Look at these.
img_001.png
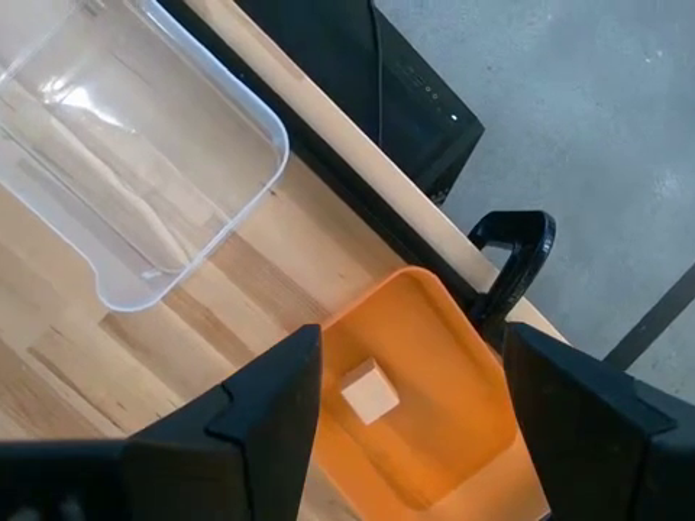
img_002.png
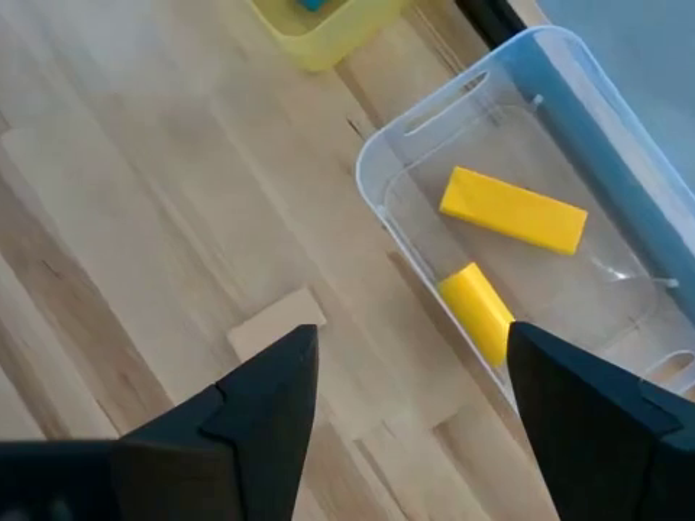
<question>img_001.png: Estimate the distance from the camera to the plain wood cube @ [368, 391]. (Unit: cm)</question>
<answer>33.6</answer>
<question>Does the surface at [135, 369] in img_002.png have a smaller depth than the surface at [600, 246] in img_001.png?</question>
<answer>Yes</answer>
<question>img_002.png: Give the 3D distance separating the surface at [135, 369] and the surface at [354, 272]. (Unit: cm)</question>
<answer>16.6</answer>
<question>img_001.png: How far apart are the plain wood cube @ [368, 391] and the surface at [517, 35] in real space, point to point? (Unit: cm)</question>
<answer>114.9</answer>
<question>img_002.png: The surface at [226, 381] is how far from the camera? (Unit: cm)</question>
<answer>7.7</answer>
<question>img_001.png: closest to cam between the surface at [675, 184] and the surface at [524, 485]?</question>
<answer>surface at [524, 485]</answer>
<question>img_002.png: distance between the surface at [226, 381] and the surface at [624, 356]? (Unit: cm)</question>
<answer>31.1</answer>
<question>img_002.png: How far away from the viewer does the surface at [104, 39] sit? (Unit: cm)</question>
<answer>34.5</answer>
